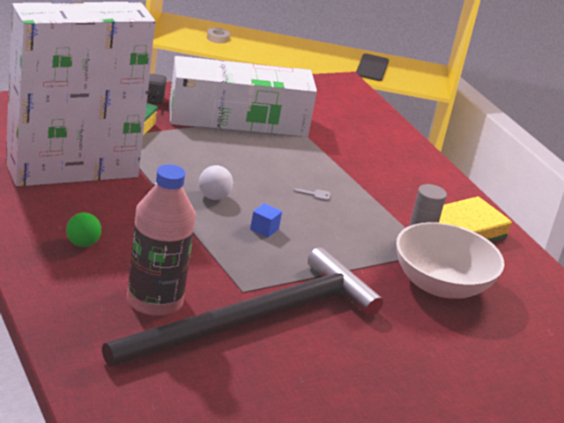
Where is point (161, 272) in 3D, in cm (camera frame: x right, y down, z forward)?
(-13.0, 6.6, 126.1)

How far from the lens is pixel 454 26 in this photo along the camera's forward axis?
14.213 feet

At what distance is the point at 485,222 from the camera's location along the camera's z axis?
1529mm

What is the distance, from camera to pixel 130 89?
1.461 m

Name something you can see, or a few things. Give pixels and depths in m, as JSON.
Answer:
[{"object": "box", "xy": [77, 91], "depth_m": 1.433}]

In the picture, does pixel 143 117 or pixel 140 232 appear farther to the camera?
pixel 143 117

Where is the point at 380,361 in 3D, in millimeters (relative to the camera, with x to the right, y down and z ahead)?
(108, 165, 1284)

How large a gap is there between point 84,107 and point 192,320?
13.74 inches

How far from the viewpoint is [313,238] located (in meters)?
1.475

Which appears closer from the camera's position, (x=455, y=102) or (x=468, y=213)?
(x=468, y=213)

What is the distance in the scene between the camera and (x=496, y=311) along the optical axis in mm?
1404

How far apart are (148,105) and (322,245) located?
0.360m

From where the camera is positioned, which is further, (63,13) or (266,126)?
(266,126)

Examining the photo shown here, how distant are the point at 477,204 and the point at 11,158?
2.012 ft

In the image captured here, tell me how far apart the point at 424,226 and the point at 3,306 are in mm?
523

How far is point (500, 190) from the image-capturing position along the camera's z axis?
3055mm

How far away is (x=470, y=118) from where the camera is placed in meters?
3.140

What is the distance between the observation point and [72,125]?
1456 mm
